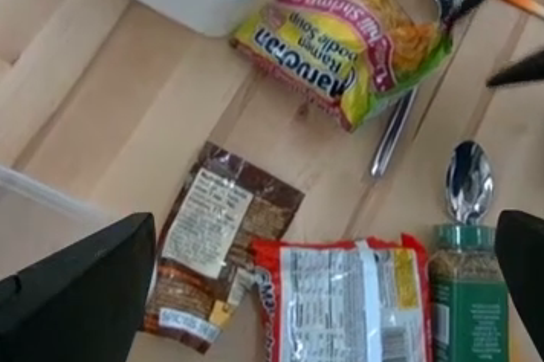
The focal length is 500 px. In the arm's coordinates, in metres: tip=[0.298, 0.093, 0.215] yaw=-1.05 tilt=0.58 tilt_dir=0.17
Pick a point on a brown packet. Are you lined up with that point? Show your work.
Brown packet: pixel (210, 240)
Going straight down, the gripper lands at: (226, 237)
Gap right in the image ≈ -0.011 m
Gap up in the image ≈ -0.002 m
Image right, in the arm's axes = (cos(yaw), sin(yaw)) = (cos(-1.05), sin(-1.05)) = (0.498, -0.867)
Image up, in the arm's axes = (-sin(yaw), cos(yaw)) = (0.867, 0.498)
Move = gap right × image right + gap up × image up = -0.011 × (0.498, -0.867) + (-0.002) × (0.867, 0.498) = (-0.007, 0.009) m
New position = tip + move = (0.298, 0.093) + (-0.007, 0.009) = (0.291, 0.102) m
Distance to move = √((-0.007)² + 0.009²) = 0.011 m
Lined up (within 0.02 m)? 0.011 < 0.02, so yes
